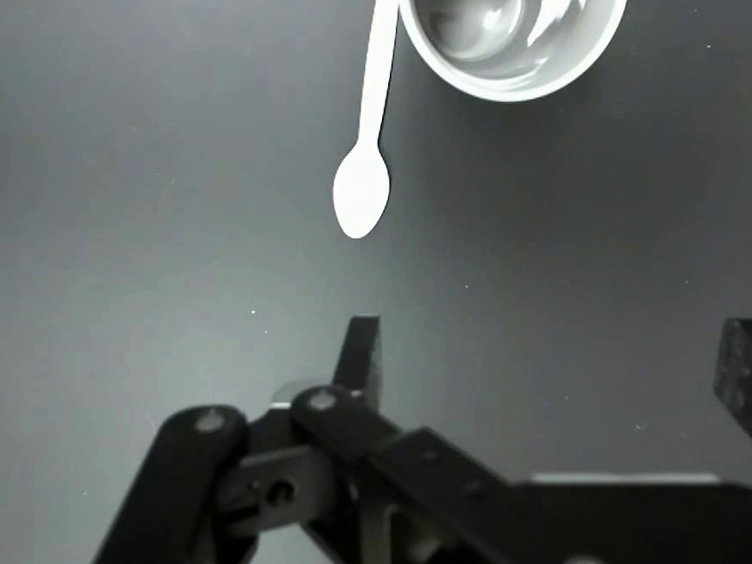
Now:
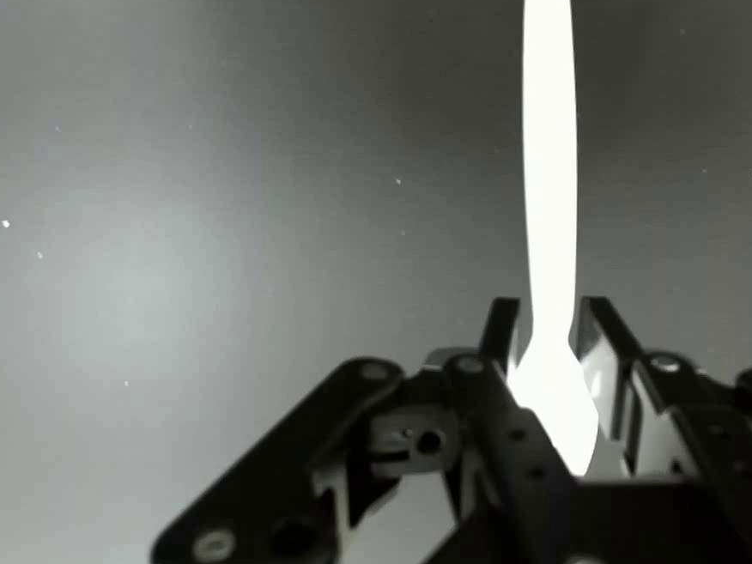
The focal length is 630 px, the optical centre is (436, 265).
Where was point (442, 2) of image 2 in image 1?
[488, 188]
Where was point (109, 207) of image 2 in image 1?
[306, 304]
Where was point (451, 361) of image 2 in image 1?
on the gripper
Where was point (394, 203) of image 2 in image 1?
[464, 301]
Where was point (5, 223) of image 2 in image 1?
[250, 314]
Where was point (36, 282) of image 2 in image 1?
[258, 351]
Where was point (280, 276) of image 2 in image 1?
[395, 350]
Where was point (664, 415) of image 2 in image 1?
on the gripper
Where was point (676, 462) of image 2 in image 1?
on the gripper
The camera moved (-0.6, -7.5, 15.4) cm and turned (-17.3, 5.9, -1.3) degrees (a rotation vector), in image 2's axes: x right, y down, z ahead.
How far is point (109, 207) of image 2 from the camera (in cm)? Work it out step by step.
Match in image 1: (306, 304)
Lens distortion: small
With the camera's turn undone = (306, 304) rotated by (17.3, -5.9, 1.3) degrees = (233, 105)
Parallax in x = 233 − 109 = 124 px
Pixels from centre = 233 − 436 = -203 px
Depth = (focal length × move right − pixels from centre × move ahead) ÷ parallax = (630 × (-0.6) − (-203) × 15.4) ÷ 124 = (-378 − (-3126.2)) ÷ 124 = 2748.2 ÷ 124 = 22.2 cm
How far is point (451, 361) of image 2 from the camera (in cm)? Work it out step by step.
Match in image 1: it moves with the camera, so can't triangulate
Depth by eye ≈ 12.6 cm
